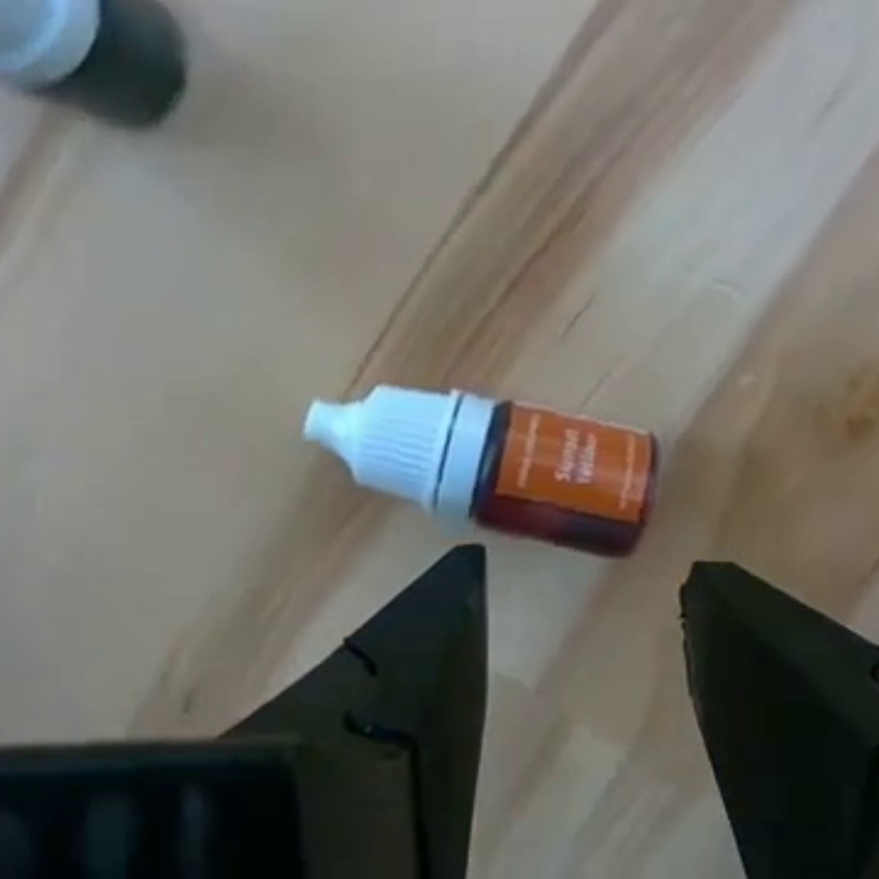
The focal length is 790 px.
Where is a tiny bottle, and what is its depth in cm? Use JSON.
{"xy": [523, 467], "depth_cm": 10.4}
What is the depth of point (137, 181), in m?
0.112
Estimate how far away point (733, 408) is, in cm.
11.9
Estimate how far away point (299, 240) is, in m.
0.114
